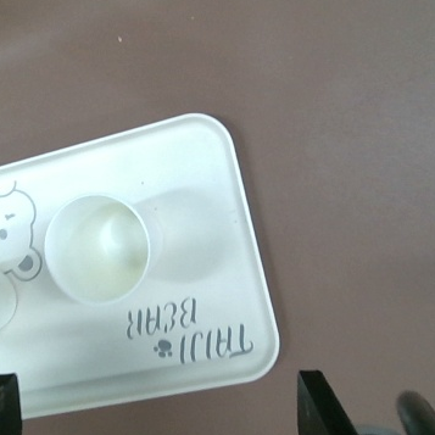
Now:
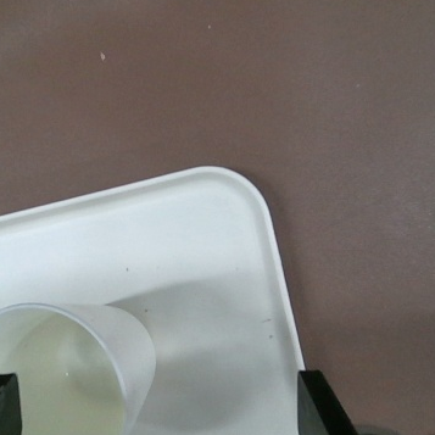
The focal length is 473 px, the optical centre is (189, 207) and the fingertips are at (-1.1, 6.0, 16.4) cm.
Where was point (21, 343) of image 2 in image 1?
[79, 226]
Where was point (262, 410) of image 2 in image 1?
[230, 268]
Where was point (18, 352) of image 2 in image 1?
[78, 233]
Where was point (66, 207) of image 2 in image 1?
[99, 143]
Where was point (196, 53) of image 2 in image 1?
[184, 36]
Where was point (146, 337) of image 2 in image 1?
[157, 226]
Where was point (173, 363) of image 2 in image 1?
[174, 241]
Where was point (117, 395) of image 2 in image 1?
[138, 261]
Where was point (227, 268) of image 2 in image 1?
[206, 180]
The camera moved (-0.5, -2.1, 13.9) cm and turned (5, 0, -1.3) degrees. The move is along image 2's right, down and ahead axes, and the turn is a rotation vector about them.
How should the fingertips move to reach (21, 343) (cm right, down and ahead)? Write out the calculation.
Same point in image 1: (79, 226)
Lens distortion: small
With the camera's turn undone = (79, 226) rotated by (-5, 0, 1.3) degrees = (77, 265)
Shift in y = 265 − 343 = -78 px
Pixels from centre = 265 − 207 = 58 px
Depth = (focal length × move down − pixels from centre × move ahead) ÷ shift = (473 × (-2.1) − 58 × 13.9) ÷ (-78) = (-993.3 − 806.2) ÷ (-78) = -1799.5 ÷ (-78) = 23.1 cm
Right of the camera = (x − centre x) × depth ÷ focal length = (21 − 189) × 23.1 ÷ 473 = -8.2 cm
Down from the camera = (y − centre y) × depth ÷ focal length = (343 − 207) × 23.1 ÷ 473 = 6.6 cm
Offset = (right, down, depth) − fingertips = (-8.2, 6.6, 23.1) − (-1.1, 6.0, 16.4) = (-7.1, 0.6, 6.7) cm
Between the fingers? no
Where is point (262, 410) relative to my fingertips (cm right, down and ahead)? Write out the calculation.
Same point in image 1: (230, 268)
Lens distortion: small
With the camera's turn undone = (230, 268) rotated by (-5, 0, 1.3) degrees = (229, 311)
Shift in y = 311 − 410 = -99 px
Pixels from centre = 311 − 207 = 104 px
Depth = (focal length × move down − pixels from centre × move ahead) ÷ shift = (473 × (-2.1) − 104 × 13.9) ÷ (-99) = (-993.3 − 1445.6) ÷ (-99) = -2438.9 ÷ (-99) = 24.6 cm
Right of the camera = (x − centre x) × depth ÷ focal length = (262 − 189) × 24.6 ÷ 473 = 3.8 cm
Down from the camera = (y − centre y) × depth ÷ focal length = (410 − 207) × 24.6 ÷ 473 = 10.6 cm
Offset = (right, down, depth) − fingertips = (3.8, 10.6, 24.6) − (-1.1, 6.0, 16.4) = (4.9, 4.6, 8.2) cm
Between the fingers? no
